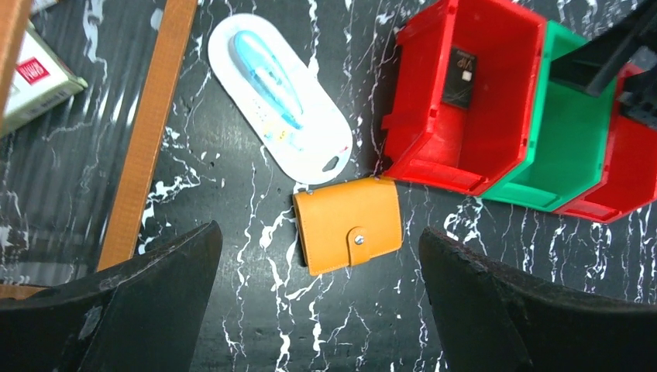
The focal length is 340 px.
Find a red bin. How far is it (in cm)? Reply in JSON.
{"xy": [455, 147], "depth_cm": 38.3}
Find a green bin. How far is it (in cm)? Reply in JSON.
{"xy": [559, 170], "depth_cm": 39.8}
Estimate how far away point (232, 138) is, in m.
0.29
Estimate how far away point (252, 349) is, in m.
0.31
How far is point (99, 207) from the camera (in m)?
0.26
